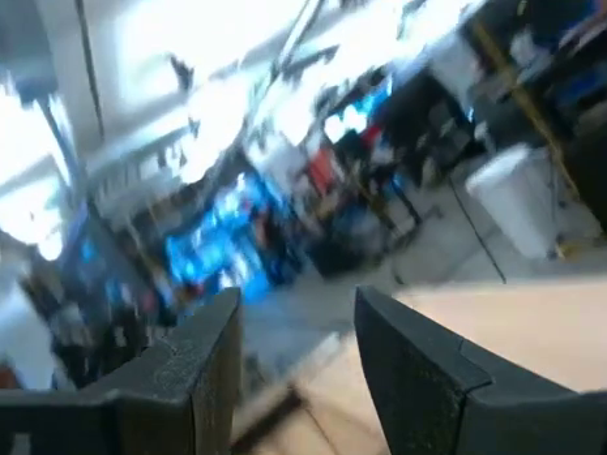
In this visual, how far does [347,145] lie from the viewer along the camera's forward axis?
15.092 ft

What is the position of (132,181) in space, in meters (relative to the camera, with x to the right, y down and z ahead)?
(-1.685, -0.449, 4.018)

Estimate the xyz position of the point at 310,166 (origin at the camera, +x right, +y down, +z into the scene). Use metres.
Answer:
(0.056, -0.668, 4.657)

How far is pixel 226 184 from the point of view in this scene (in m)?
4.669

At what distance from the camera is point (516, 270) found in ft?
9.871

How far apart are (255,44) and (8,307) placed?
10.044 ft

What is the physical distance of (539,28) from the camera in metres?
2.777

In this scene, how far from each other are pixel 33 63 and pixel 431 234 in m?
3.783

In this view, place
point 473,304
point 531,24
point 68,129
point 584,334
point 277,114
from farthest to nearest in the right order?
1. point 277,114
2. point 68,129
3. point 531,24
4. point 473,304
5. point 584,334

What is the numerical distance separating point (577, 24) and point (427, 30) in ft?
5.395

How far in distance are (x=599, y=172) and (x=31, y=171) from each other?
3414 mm

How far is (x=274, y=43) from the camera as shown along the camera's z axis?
3786mm

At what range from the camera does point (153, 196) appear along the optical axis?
439.9cm

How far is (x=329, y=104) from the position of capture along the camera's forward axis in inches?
178.14

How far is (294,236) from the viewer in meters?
4.783

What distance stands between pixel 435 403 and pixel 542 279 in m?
3.010

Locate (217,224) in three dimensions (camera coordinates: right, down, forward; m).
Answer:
(-0.972, -0.029, 4.670)

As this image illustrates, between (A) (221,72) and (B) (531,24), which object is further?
(A) (221,72)

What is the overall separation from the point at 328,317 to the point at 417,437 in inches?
135.35

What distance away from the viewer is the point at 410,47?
4.245 meters

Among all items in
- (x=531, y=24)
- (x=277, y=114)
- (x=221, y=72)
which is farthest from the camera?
(x=277, y=114)

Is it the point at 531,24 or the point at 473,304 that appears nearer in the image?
the point at 473,304

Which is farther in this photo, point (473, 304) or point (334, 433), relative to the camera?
point (334, 433)
